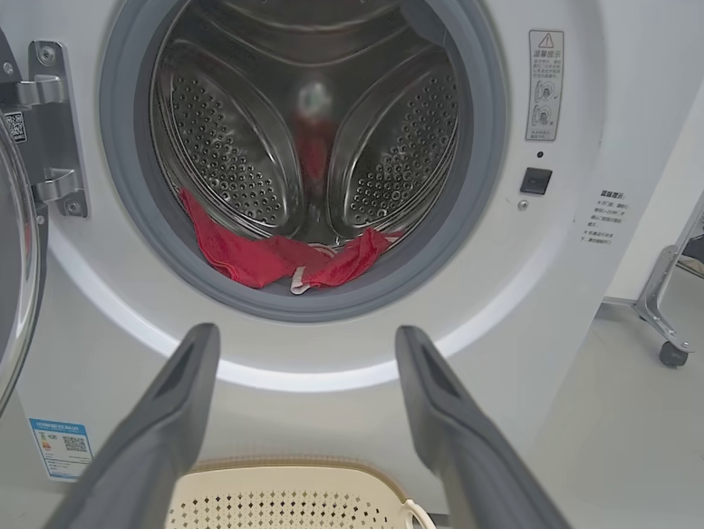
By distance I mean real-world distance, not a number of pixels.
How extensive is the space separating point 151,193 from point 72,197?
7.1 cm

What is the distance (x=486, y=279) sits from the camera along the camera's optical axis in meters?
0.431

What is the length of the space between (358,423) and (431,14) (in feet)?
1.351

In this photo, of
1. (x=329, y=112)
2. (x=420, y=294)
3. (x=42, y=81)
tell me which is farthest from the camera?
(x=329, y=112)

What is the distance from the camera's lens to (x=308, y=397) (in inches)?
19.01

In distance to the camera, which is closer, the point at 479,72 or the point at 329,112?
the point at 479,72

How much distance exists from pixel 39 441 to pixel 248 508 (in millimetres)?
272

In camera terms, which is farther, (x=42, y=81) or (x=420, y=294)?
(x=420, y=294)

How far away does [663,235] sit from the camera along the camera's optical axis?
43.93 inches

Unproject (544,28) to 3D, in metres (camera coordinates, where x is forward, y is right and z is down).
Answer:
(0.348, 0.142, -0.174)

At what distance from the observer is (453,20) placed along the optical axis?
34.8 cm

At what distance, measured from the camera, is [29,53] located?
0.327m

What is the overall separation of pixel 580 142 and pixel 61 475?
0.686 metres

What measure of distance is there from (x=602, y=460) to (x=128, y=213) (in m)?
0.957

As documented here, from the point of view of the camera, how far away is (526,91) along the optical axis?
36.8 centimetres

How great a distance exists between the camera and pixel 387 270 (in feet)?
1.442

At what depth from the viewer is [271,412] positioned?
48.5 cm

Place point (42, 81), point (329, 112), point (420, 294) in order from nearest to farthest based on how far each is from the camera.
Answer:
1. point (42, 81)
2. point (420, 294)
3. point (329, 112)

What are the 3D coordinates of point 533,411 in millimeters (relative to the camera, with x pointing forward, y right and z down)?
(492, 198, 162)

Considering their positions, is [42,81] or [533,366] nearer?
[42,81]

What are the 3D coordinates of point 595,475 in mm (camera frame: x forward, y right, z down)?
(842, 461, 399)

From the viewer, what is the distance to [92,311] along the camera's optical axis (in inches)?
16.57

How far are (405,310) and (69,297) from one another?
0.335m
